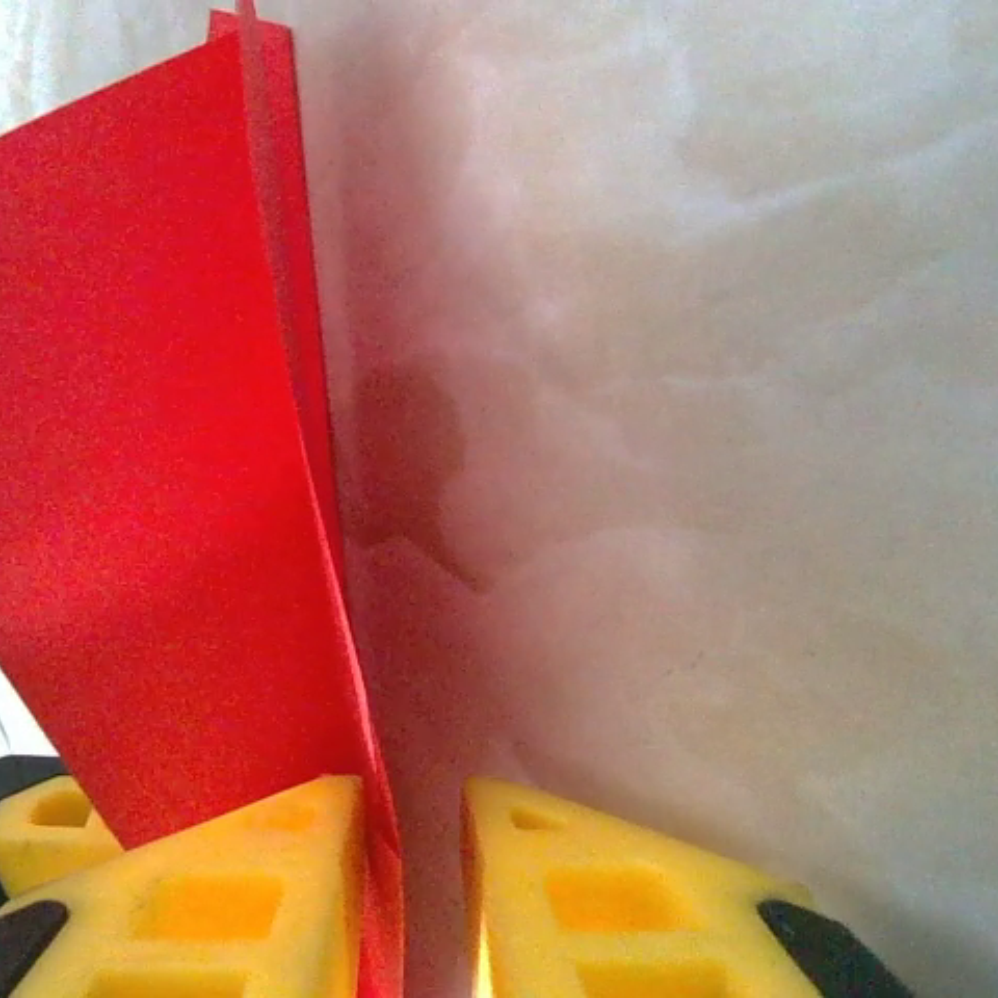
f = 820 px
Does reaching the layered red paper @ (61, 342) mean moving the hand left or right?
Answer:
left
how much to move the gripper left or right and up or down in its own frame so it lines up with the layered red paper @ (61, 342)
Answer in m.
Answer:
left 0.043 metres, then up 0.047 metres
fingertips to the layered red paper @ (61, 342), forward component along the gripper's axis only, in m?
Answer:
about 0.030 metres
